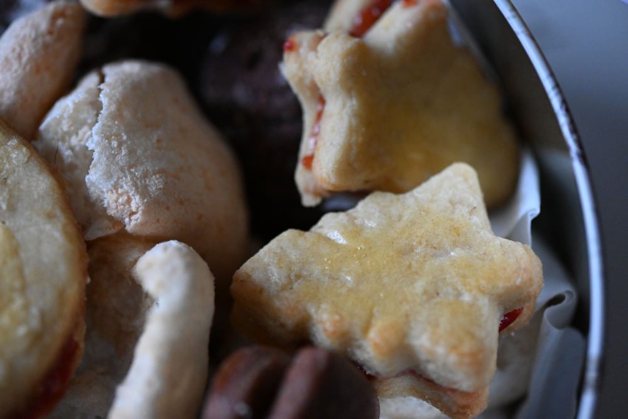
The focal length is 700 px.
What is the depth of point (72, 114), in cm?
10.4
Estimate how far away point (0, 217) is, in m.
0.089
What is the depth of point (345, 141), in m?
0.106
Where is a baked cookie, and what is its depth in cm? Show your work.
Location: (148, 163)
Edges: (71, 93), (244, 251)
Size in pixels = sqrt((244 - 71)**2 + (251 - 93)**2) = 234 px
True size ~ 3.5 cm
Distance = focal length * true size / size in pixels = 700 * 3.5 / 234 = 10.5 cm
